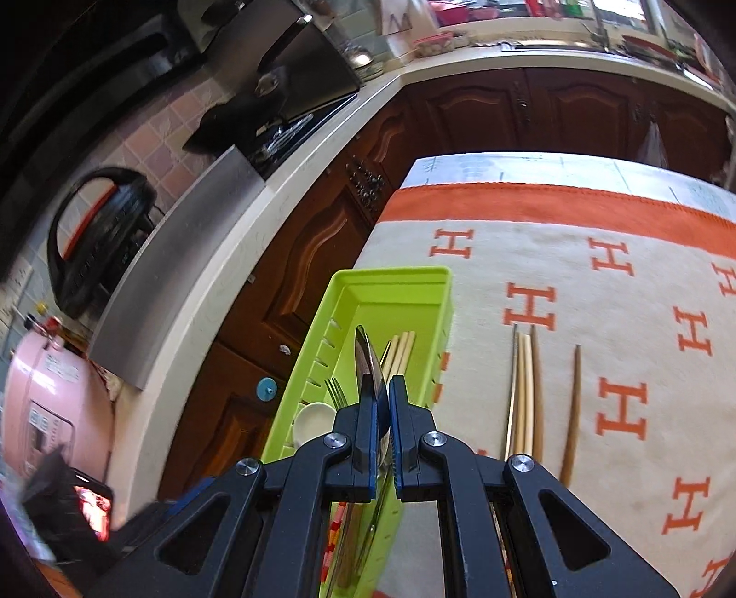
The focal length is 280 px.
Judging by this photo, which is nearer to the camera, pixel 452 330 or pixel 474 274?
pixel 452 330

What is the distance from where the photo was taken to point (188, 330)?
0.859ft

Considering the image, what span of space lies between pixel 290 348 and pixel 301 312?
62 mm

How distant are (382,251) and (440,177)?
16.4cm

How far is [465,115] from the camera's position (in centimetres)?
65.5

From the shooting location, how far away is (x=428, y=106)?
674mm

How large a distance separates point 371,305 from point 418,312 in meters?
0.05

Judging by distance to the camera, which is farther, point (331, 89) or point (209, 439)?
point (331, 89)

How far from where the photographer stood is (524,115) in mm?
573

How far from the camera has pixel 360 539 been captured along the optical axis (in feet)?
0.52

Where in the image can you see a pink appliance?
(50, 405)

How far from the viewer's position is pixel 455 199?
0.34 meters

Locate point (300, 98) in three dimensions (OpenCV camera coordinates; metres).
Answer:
(-0.255, -0.686, 0.667)

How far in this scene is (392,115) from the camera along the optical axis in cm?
60.9

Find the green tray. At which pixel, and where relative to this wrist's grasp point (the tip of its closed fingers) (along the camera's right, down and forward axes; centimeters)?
(391, 285), offset (0.9, -6.5, 13.5)

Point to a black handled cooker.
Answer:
(100, 230)

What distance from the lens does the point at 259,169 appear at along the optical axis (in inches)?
17.25

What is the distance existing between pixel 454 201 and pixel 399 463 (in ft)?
1.10

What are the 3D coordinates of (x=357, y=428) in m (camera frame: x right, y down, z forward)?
(-0.007, 0.035, 0.084)

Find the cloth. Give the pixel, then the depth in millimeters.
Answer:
(598, 216), 232 millimeters
